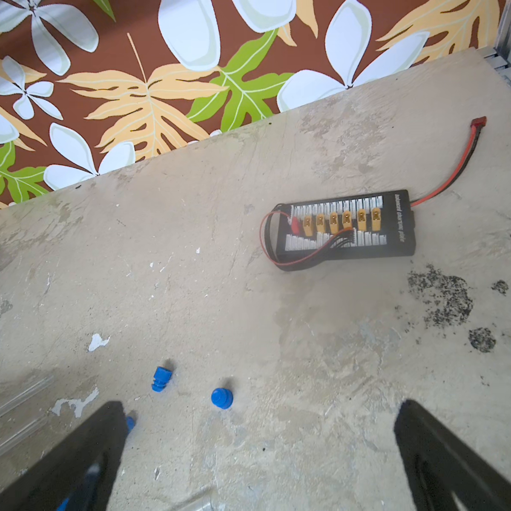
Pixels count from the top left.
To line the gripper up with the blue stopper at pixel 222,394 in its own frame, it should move 0.035 metres left and 0.136 metres down.
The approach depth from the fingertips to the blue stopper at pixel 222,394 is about 0.118 metres.
